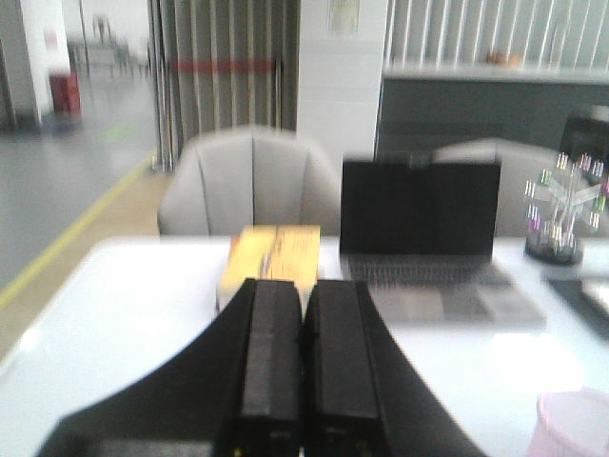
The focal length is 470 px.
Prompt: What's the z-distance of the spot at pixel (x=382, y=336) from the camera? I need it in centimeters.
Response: Its depth is about 9.2cm.

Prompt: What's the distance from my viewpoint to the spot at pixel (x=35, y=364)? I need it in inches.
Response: That's 24.7in.

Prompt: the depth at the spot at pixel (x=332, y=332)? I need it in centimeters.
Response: Maybe 9.1cm.

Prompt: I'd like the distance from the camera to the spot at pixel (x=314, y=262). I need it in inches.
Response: The camera is 29.9in from the spot at pixel (x=314, y=262).

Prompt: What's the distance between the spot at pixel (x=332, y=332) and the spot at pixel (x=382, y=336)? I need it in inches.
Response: Approximately 0.4in.

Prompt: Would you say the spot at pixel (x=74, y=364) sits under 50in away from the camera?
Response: Yes

